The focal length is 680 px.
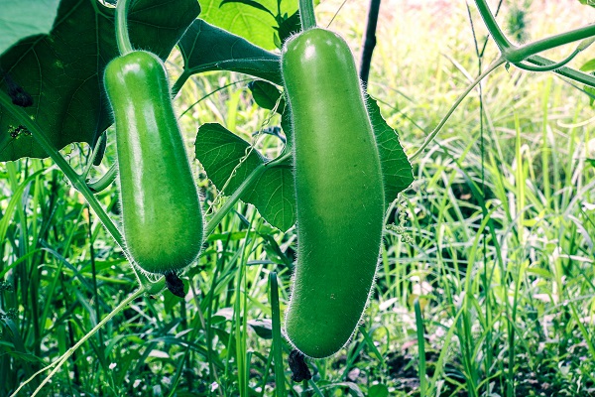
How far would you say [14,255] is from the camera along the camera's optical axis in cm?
172

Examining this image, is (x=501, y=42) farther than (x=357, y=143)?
Yes

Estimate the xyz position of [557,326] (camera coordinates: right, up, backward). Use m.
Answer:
(0.72, -0.35, -1.89)

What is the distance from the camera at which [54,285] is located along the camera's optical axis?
154cm

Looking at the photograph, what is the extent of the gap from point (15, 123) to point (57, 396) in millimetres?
843

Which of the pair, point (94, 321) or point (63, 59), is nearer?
point (63, 59)

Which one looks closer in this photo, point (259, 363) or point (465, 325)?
point (465, 325)

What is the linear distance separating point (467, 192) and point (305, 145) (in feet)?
10.4

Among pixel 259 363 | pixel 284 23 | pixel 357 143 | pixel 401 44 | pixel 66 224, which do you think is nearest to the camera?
pixel 357 143

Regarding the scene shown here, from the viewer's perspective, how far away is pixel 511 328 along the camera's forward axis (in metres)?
1.59

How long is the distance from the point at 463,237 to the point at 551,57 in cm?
262

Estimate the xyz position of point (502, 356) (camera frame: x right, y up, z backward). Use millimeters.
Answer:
(505, -390, -1676)

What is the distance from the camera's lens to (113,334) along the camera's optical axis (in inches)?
75.1

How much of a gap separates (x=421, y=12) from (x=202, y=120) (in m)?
3.10

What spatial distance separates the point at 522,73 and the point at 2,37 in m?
4.04

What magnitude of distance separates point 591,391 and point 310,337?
1140 millimetres

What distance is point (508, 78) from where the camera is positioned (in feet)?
14.3

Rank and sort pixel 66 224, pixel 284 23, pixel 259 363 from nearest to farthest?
pixel 284 23, pixel 259 363, pixel 66 224

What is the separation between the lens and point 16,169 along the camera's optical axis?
5.96 ft

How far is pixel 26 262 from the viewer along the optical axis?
1.57m

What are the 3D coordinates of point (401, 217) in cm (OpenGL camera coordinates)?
(17, -3, -113)

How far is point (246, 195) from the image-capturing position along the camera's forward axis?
3.91 ft

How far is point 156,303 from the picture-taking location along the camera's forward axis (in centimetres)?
221
